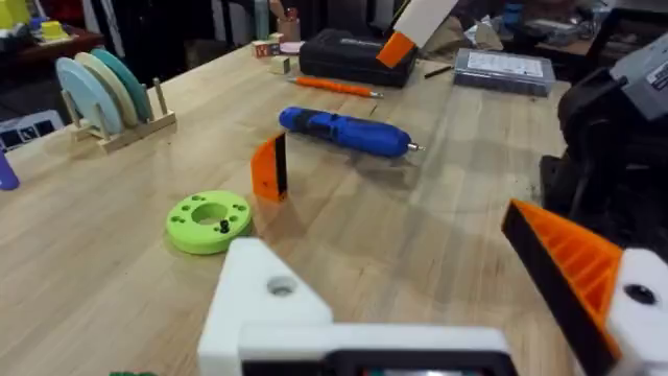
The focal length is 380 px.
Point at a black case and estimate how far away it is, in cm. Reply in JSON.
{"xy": [355, 52], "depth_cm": 77.4}
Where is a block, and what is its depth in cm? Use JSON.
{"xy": [269, 168], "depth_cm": 44.0}
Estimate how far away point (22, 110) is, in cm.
180.1
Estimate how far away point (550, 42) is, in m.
1.372
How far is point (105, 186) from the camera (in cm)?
47.9
